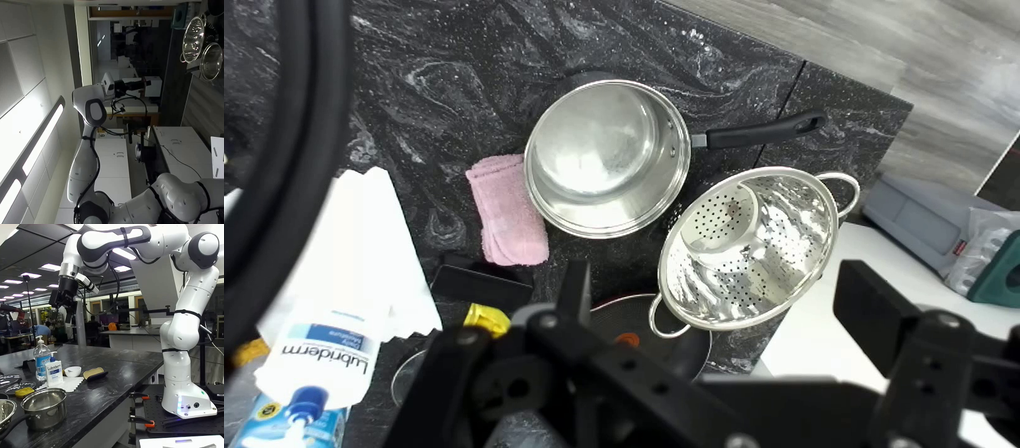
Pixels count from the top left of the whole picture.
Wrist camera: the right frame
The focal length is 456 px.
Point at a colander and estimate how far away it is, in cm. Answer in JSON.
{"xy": [770, 273], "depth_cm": 61.2}
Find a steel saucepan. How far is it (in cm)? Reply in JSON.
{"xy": [606, 154], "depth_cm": 56.9}
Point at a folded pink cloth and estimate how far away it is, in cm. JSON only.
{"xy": [510, 214], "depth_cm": 55.3}
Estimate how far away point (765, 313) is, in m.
0.630
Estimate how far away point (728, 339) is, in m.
0.828
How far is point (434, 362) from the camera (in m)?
0.099
